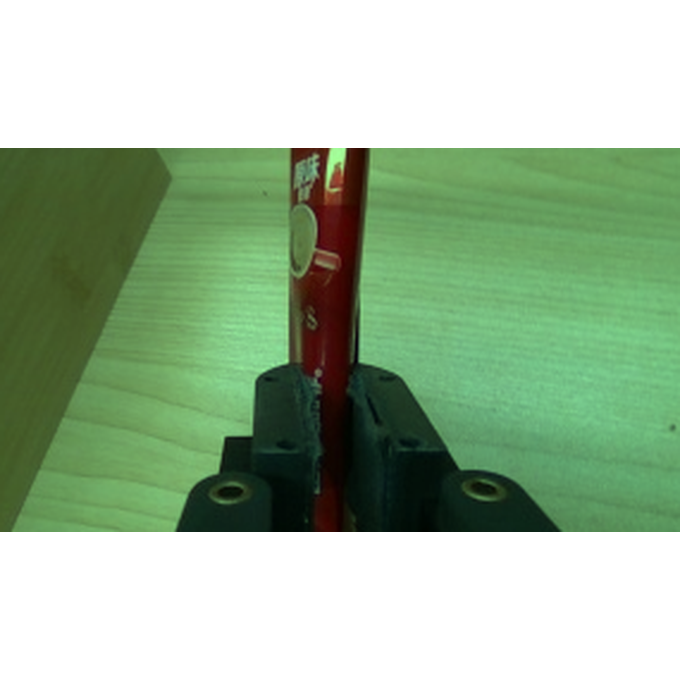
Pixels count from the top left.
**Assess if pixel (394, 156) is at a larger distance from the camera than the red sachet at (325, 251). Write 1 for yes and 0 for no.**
1

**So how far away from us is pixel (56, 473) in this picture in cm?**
16.1 cm

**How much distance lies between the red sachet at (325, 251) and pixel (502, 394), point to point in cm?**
8.7 cm

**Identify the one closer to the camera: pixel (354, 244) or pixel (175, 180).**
pixel (354, 244)

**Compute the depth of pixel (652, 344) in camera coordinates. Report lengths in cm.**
15.4 cm

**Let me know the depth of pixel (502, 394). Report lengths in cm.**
15.4 cm

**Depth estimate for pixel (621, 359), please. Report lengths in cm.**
15.4 cm

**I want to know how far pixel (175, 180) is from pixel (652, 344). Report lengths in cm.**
18.5 cm

